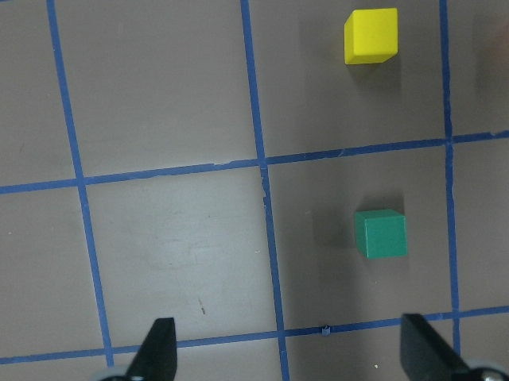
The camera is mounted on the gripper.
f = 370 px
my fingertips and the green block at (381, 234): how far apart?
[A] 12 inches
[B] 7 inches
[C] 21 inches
A

